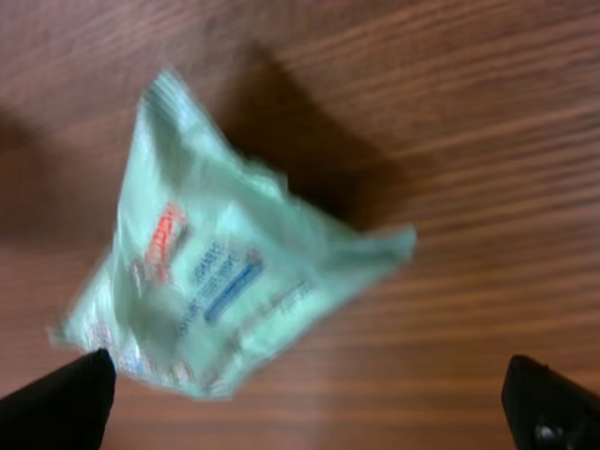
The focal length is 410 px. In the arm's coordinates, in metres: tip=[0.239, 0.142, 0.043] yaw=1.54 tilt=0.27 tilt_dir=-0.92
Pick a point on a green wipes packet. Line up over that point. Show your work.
Green wipes packet: at (233, 264)
Where the gripper would land: (327, 296)
Gap right in the image ≈ -0.026 m
Gap up in the image ≈ 0.009 m
Image right, in the arm's axes = (cos(yaw), sin(yaw)) = (cos(1.54), sin(1.54)) = (0.031, 1.000)
Image up, in the arm's axes = (-sin(yaw), cos(yaw)) = (-1.000, 0.031)
Move = gap right × image right + gap up × image up = -0.026 × (0.031, 1.000) + 0.009 × (-1.000, 0.031) = (-0.010, -0.026) m
New position = tip + move = (0.239, 0.142) + (-0.010, -0.026) = (0.229, 0.116) m
Length of the move = √((-0.010)² + (-0.026)²) = 0.028 m
Lined up before moving (within 0.02 m)? 0.028 ≥ 0.02, so no
